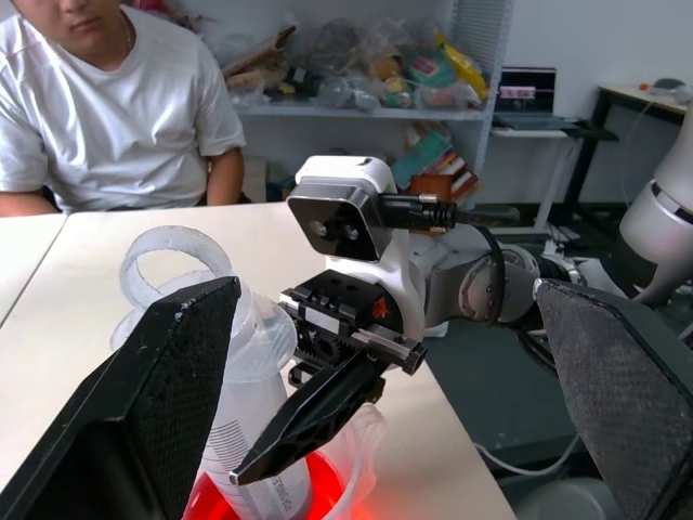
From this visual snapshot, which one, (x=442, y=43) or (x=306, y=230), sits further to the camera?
(x=442, y=43)

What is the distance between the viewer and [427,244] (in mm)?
268

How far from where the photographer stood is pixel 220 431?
6.11 inches

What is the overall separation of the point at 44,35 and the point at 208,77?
276 millimetres

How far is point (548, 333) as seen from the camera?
10.0 cm

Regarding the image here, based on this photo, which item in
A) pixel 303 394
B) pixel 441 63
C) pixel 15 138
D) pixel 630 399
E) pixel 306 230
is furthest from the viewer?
pixel 441 63

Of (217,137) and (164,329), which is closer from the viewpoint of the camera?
(164,329)

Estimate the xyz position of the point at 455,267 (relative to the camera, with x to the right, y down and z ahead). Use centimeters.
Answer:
(6.6, 0.3, 26.3)

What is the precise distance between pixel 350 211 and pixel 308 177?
0.032 meters

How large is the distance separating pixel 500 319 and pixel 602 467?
0.220 m

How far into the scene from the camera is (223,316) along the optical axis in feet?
0.312

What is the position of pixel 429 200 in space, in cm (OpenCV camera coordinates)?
(3.4, -2.5, 17.8)

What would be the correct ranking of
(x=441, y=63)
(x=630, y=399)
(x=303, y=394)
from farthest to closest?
(x=441, y=63), (x=303, y=394), (x=630, y=399)

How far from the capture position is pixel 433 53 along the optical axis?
5.169 ft

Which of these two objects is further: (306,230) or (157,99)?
(157,99)

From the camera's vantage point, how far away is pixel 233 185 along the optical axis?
3.288 ft

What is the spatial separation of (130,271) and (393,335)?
0.353 ft

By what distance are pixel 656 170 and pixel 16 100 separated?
0.943m

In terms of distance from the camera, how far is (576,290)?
0.283ft

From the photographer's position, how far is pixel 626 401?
7.0 centimetres

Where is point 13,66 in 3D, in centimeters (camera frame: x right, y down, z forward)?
(-57.9, -33.9, 73.1)

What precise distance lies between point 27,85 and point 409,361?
0.884 m

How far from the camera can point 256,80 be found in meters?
1.470
